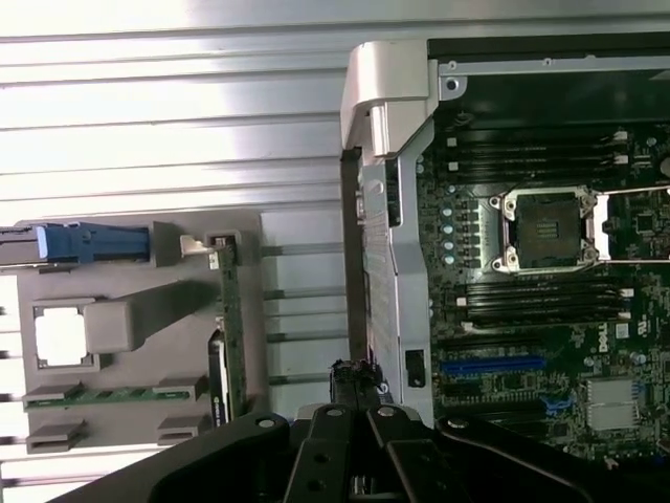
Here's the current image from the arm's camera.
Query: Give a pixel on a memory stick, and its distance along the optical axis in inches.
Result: (101, 396), 14 in
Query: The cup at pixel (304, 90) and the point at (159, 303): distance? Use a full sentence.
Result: I'd need a view that shows the cup, and this one doesn't.
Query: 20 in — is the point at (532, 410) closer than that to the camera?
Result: yes
